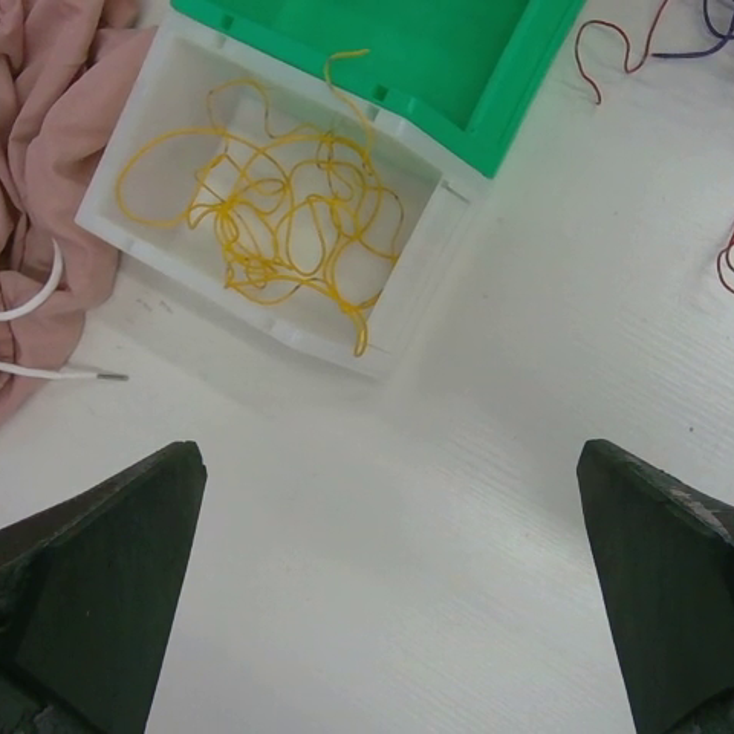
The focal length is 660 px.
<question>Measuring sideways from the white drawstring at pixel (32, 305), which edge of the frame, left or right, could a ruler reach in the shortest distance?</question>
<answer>Left</answer>
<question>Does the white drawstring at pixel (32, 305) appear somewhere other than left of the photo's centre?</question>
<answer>No</answer>
